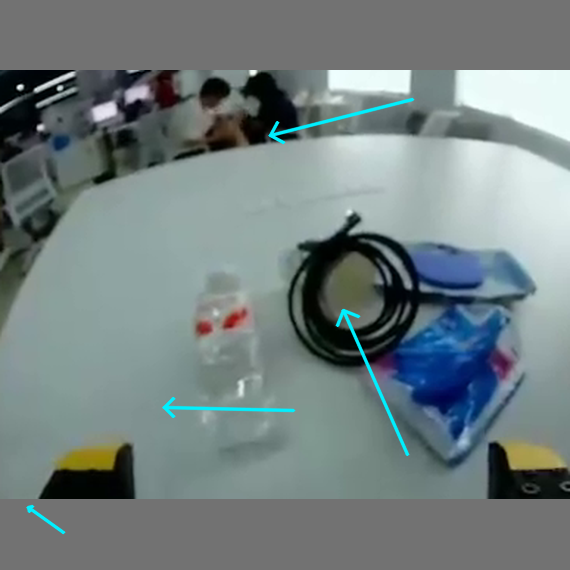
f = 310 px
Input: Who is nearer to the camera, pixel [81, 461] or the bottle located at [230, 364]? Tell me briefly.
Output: Pixel [81, 461], I think.
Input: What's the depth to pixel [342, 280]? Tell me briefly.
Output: About 11.2 inches from the camera.
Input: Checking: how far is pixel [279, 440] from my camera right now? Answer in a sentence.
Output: Pixel [279, 440] sits about 8.0 inches away.
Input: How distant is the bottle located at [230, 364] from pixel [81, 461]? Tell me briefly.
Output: Roughly 5.8 inches in a straight line.
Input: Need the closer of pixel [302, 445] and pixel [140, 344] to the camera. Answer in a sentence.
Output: The closer one is pixel [302, 445].
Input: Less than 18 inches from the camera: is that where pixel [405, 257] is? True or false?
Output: true
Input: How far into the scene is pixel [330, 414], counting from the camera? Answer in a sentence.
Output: I'd estimate 8.6 inches.
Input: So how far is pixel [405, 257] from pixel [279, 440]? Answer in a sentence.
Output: That's roughly 6.8 inches.
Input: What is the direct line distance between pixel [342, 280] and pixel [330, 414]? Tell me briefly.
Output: Roughly 4.8 inches.
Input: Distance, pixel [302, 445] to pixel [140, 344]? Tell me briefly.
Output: ~7.5 inches
